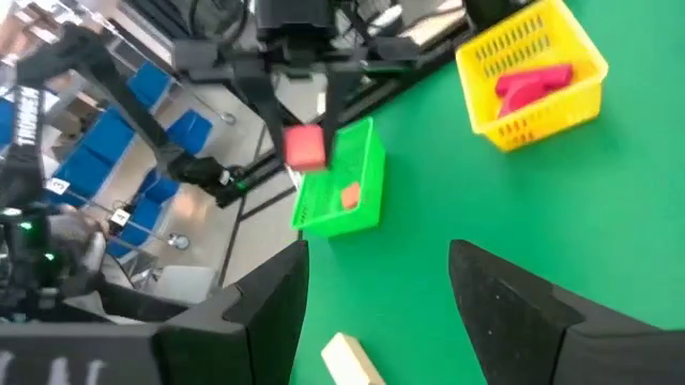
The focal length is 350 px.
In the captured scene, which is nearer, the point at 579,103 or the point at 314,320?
the point at 579,103

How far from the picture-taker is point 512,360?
0.072 m

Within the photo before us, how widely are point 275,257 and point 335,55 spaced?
0.702 ft

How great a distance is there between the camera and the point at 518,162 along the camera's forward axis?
352mm

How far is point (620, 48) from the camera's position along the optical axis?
35.0 centimetres

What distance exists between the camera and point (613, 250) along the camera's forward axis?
263 millimetres

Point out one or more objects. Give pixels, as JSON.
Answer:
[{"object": "green tray", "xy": [343, 187]}]

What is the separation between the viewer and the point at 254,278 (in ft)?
0.250

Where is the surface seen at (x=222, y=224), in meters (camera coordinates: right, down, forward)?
(-0.849, 0.203, 2.407)

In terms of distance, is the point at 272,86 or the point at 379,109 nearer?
the point at 272,86

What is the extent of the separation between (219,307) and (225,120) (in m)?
3.600

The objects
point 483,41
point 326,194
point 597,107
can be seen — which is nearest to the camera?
point 597,107

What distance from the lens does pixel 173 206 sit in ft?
8.795

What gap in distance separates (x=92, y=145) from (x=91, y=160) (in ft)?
0.338

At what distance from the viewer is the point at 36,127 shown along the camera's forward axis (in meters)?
0.498

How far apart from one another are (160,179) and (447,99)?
8.356 feet

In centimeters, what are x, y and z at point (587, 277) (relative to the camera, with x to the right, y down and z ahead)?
(18.8, 6.4, 26.5)

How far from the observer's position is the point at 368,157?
16.69 inches
